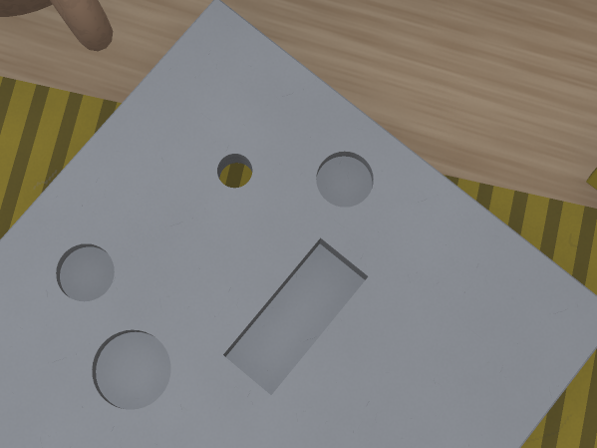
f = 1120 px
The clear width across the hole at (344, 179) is 0.017 m.
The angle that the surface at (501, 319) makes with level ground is 0 deg.
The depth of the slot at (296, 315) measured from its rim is 0.010 m.
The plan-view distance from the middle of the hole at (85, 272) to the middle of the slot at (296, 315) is 0.064 m.
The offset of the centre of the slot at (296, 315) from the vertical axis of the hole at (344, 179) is 0.044 m.
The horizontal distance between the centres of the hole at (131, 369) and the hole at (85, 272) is 0.032 m.
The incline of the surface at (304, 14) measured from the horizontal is 0 deg.
